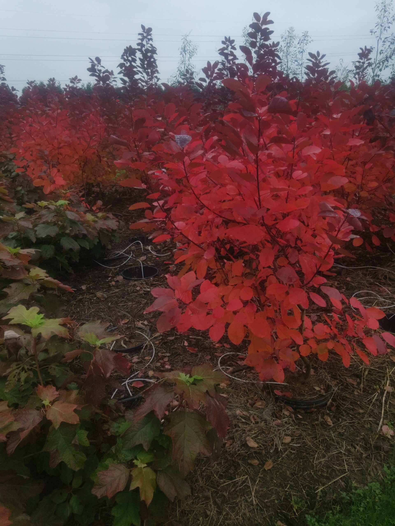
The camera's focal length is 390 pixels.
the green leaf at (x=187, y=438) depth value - 1.32 m
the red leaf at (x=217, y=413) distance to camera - 1.37 m
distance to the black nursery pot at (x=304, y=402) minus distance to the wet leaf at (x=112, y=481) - 0.68 m
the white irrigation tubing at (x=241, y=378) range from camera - 2.30 m
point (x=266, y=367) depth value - 1.79 m
